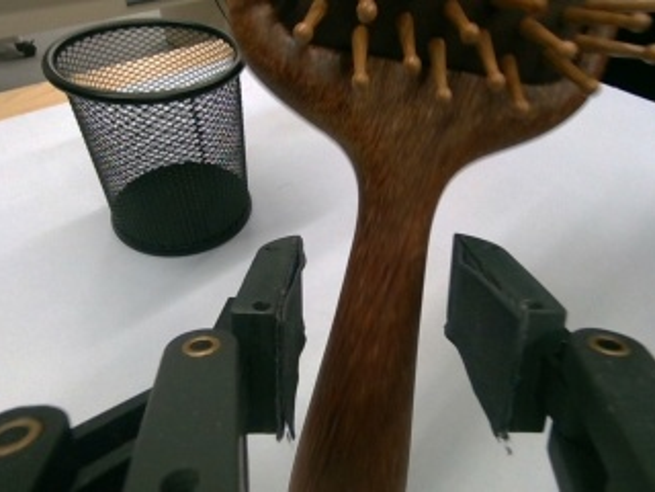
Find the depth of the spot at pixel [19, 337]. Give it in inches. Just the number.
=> 8.2
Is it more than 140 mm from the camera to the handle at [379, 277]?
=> No.
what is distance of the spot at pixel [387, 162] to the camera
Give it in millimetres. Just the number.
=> 83
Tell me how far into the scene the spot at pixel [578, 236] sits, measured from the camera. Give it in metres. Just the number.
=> 0.276
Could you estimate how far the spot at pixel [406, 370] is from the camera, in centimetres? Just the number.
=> 8.5
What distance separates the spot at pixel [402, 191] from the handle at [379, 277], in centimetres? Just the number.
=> 1.7
